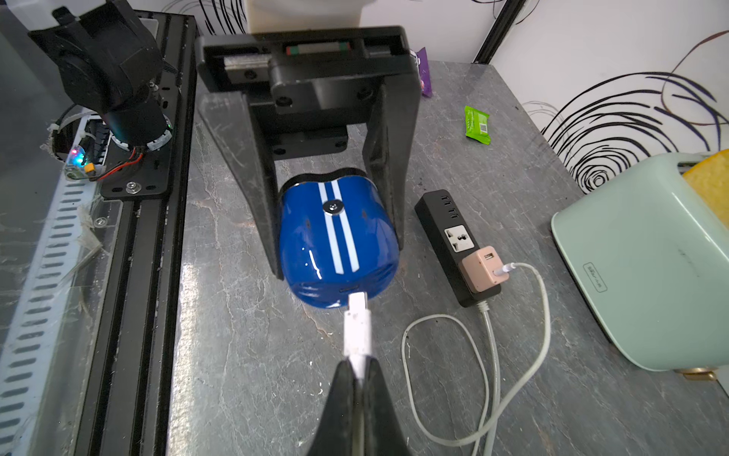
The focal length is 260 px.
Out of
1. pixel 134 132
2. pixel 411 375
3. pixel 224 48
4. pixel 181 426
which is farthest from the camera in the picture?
pixel 134 132

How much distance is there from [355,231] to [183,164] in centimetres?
36.2

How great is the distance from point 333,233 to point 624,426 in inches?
17.95

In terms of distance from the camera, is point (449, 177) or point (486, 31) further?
point (486, 31)

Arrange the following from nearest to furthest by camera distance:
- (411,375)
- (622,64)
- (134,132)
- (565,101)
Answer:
(411,375), (134,132), (622,64), (565,101)

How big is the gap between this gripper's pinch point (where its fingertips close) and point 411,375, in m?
0.233

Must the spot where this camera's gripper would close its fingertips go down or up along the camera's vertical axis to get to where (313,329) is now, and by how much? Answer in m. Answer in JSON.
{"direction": "down", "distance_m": 0.059}

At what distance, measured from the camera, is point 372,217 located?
0.382 feet

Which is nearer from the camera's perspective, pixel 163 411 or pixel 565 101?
pixel 163 411

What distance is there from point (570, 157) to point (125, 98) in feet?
2.542

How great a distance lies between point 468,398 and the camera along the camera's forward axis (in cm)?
29.3

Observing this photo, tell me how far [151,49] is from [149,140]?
0.108 metres

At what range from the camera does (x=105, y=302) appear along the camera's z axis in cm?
26.4

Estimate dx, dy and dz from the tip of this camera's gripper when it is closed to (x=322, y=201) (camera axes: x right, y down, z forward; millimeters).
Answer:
(-17, -62, 24)

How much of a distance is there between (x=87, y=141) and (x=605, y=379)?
741mm

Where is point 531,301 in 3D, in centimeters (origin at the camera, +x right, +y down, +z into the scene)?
(25.2, 10.1, 36.9)

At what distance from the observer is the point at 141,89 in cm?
30.1

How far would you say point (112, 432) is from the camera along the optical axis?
22.3cm

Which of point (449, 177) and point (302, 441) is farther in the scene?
point (449, 177)

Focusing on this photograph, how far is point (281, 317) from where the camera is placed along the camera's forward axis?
0.292 metres

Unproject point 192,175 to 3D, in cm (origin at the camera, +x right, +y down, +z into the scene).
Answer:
(-22.9, -6.6, 35.4)

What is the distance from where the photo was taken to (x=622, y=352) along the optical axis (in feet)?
1.111

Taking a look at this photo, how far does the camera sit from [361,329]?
0.307 feet

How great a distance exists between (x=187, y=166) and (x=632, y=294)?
614 mm

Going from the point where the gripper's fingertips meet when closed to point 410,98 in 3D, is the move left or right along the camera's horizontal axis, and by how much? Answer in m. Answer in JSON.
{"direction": "right", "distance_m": 0.025}

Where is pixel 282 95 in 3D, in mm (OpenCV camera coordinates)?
(-35, -58, 120)

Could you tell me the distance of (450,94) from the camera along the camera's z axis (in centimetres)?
57.7
